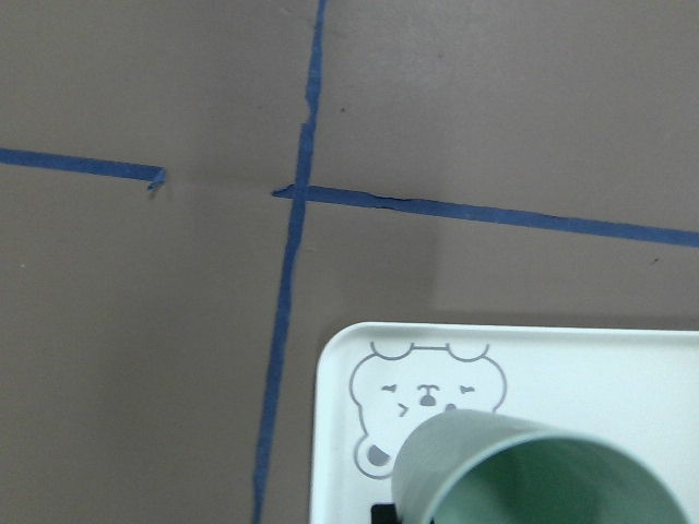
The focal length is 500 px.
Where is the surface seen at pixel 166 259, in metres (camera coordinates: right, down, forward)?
(-0.121, -0.001, 0.331)

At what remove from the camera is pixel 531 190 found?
0.337 meters

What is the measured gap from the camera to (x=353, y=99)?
334 millimetres

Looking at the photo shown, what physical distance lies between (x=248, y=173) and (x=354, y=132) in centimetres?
7.5

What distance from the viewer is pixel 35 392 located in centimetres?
32.8

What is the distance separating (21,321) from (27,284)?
25 millimetres

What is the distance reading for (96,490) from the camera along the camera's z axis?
0.328m

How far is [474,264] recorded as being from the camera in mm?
336

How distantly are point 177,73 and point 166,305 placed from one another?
0.152 meters

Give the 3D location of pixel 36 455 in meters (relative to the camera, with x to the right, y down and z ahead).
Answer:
(-0.205, 0.127, 0.327)

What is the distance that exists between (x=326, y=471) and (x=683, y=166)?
31.3 centimetres

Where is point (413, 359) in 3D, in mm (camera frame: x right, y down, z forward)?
(41, 65, 332)

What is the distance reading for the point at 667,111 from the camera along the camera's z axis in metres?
0.340

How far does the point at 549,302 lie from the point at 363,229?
0.134 m

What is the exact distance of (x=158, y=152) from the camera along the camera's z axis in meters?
0.331

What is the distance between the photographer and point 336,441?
0.328m

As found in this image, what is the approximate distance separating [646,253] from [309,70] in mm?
256

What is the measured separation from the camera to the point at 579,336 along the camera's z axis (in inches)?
13.10
